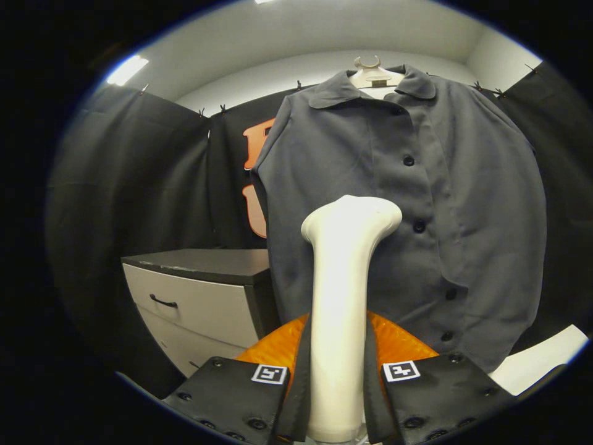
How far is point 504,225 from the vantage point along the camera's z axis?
15.6cm

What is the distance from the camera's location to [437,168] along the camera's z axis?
20.7 centimetres

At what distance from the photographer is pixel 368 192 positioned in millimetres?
244

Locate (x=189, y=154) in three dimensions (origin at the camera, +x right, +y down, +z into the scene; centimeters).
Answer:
(-66.8, -46.9, 104.4)

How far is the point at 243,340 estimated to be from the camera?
283 millimetres

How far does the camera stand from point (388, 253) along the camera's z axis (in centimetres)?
22.3

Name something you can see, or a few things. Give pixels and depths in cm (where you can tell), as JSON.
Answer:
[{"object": "low cabinet", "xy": [202, 296], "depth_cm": 31.7}, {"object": "white garment steamer", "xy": [340, 290], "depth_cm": 11.6}, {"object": "dark grey buttoned shirt", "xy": [461, 204], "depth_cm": 18.9}, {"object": "pale hanger", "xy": [376, 73]}]

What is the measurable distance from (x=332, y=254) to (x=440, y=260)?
15.3 centimetres

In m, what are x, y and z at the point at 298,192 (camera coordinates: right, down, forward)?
(0.001, -0.048, 0.279)

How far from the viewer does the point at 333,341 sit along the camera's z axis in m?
0.090

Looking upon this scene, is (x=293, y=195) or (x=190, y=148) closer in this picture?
(x=293, y=195)

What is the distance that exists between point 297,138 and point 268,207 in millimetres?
139

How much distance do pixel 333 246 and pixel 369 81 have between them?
369mm

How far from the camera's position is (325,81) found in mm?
314

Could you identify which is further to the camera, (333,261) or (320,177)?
(320,177)

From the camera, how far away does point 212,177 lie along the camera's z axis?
1.137 meters

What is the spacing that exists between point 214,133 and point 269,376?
1446 millimetres
